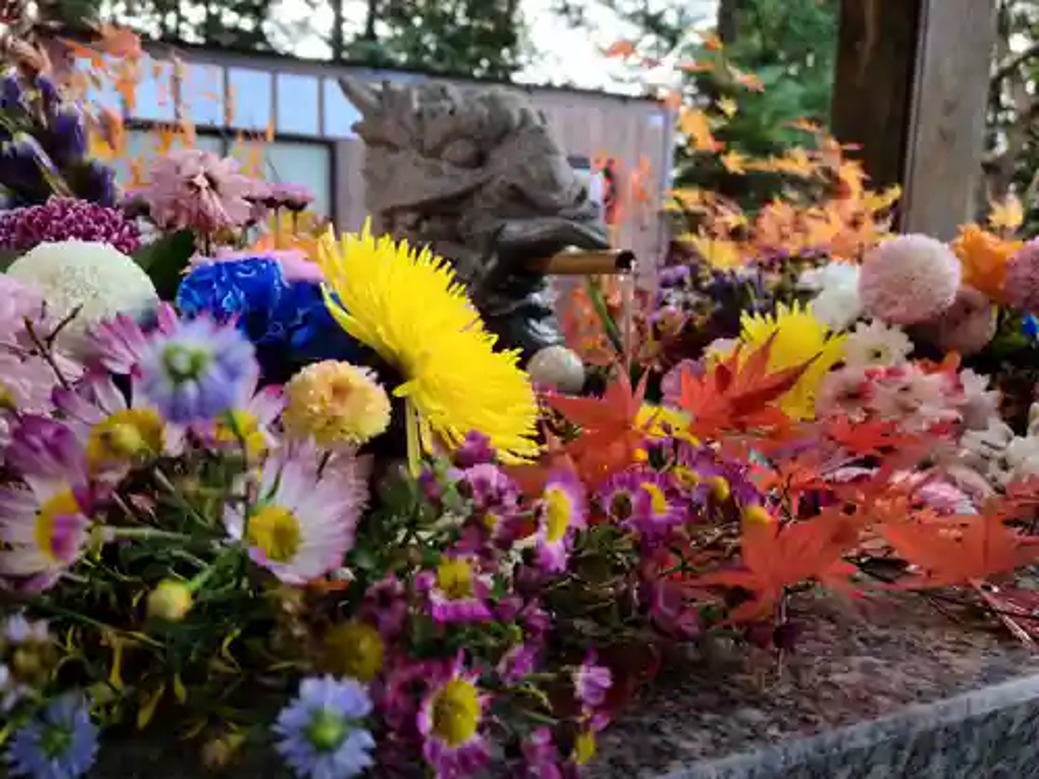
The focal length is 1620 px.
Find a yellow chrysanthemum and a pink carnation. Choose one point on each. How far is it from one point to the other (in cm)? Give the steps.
Yellow chrysanthemum: pixel (431, 343), depth: about 78.0 cm
Pink carnation: pixel (198, 192), depth: about 103.8 cm
Offset in the image plane: about 19.4 cm
Depth offset = 103.8 - 78.0 = 25.8 cm
Distance = sqrt(offset in the image plane^2 + depth offset^2) = sqrt(19.4^2 + 25.8^2) = 32.3 cm
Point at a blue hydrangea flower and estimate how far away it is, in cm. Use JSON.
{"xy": [269, 314], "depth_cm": 82.3}
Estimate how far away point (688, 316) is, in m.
1.398
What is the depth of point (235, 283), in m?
0.824
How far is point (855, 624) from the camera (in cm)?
87.7
